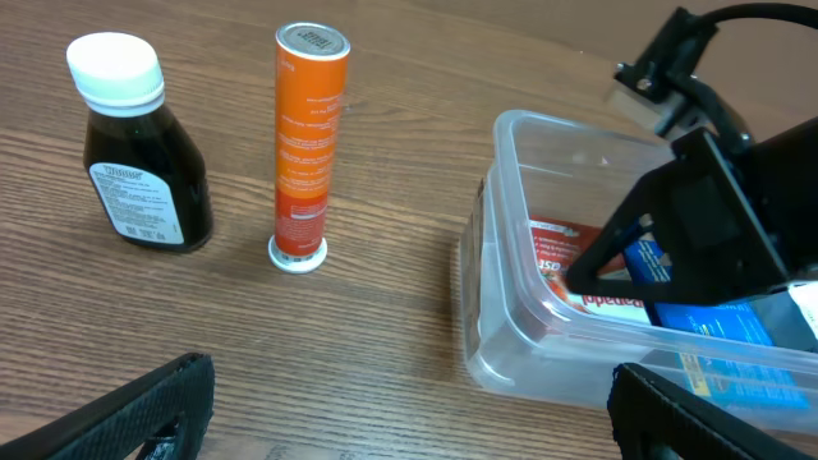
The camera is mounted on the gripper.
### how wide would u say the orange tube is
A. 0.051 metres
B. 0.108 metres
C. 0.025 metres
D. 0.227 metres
C

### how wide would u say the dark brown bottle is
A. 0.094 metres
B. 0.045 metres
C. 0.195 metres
B

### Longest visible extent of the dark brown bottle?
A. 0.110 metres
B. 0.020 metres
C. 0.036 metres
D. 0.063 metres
A

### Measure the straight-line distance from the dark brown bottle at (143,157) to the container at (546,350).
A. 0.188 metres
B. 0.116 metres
A

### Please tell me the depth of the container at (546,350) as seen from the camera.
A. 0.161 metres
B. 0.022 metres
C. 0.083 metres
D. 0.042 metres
A

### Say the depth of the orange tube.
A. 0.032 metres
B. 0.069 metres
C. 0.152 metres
C

